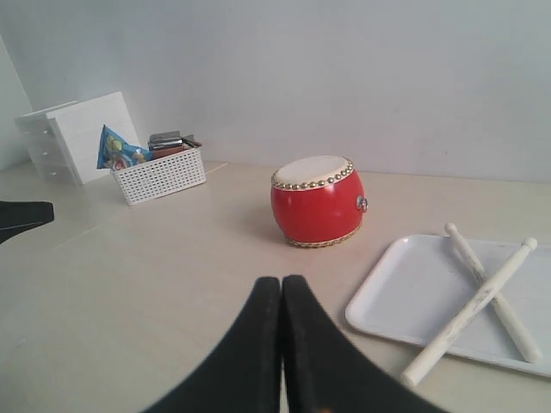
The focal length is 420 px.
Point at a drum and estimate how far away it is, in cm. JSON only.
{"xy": [317, 202], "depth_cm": 57.6}
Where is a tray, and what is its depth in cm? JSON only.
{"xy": [405, 292], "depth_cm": 47.5}
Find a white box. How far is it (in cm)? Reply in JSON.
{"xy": [82, 134], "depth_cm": 132.1}
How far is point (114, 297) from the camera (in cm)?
61.9
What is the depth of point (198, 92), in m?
1.11
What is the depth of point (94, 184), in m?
1.28
